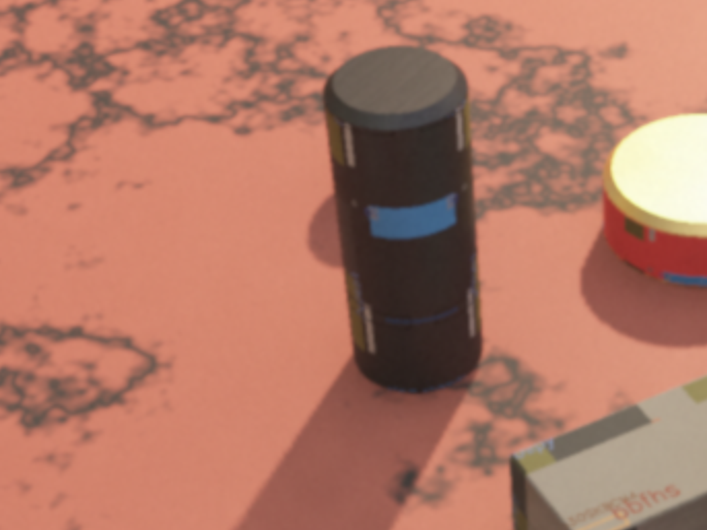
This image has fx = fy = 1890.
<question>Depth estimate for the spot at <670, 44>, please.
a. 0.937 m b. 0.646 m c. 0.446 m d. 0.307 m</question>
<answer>a. 0.937 m</answer>
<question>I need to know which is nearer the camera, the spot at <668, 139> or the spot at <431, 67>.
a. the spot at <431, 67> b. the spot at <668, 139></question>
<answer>a. the spot at <431, 67></answer>
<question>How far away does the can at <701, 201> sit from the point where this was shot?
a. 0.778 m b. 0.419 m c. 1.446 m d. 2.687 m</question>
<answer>a. 0.778 m</answer>
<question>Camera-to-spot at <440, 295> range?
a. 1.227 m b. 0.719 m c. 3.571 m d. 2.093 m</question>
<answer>b. 0.719 m</answer>
